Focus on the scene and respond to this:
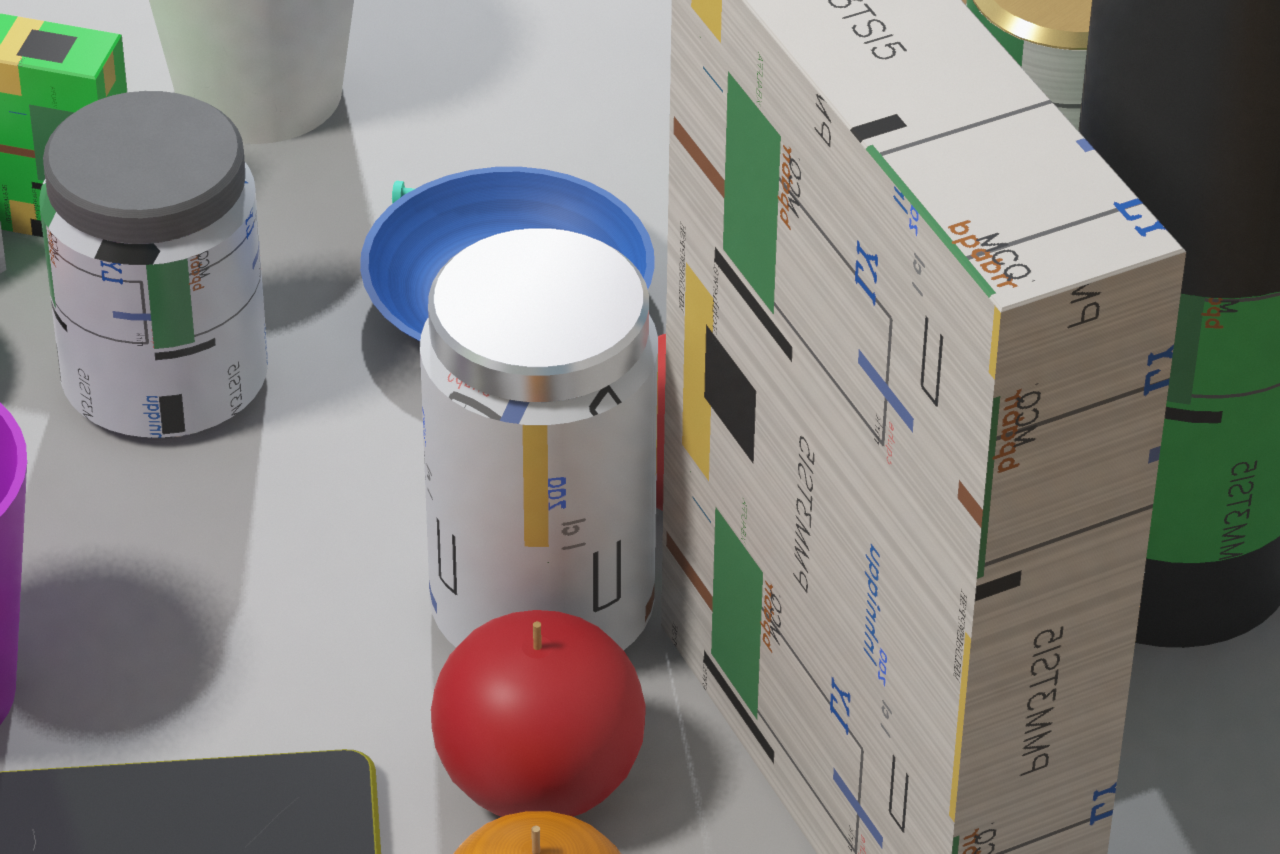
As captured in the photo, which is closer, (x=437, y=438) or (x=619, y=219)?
(x=437, y=438)

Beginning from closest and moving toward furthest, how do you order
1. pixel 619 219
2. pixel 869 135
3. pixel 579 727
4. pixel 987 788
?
pixel 869 135 → pixel 987 788 → pixel 579 727 → pixel 619 219

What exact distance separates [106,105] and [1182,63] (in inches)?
15.53

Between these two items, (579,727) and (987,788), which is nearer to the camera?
(987,788)

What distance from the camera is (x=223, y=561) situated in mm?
1393

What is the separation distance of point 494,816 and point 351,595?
11.1 centimetres

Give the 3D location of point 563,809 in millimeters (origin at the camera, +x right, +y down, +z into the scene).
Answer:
(-24, 120, 1283)

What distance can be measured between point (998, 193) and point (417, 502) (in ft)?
1.260

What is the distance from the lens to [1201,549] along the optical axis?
4.383 ft

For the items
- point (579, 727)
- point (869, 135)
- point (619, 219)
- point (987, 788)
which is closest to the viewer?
point (869, 135)

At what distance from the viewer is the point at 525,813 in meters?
1.241

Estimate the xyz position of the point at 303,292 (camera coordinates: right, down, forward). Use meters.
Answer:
(-0.123, -0.049, 1.495)

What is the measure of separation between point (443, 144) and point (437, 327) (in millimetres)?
293

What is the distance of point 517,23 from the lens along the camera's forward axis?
1613 mm

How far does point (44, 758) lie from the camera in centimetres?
132.7

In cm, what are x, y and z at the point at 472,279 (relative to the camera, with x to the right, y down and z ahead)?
(-5.3, -4.6, 129.0)

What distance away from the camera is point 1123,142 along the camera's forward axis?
4.071 ft

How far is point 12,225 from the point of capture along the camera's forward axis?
4.971ft

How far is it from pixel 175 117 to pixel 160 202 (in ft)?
0.148

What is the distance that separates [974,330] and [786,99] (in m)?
0.106

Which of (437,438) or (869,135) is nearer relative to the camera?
(869,135)

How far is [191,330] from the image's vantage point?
1400mm

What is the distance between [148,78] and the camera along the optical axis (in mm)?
1586
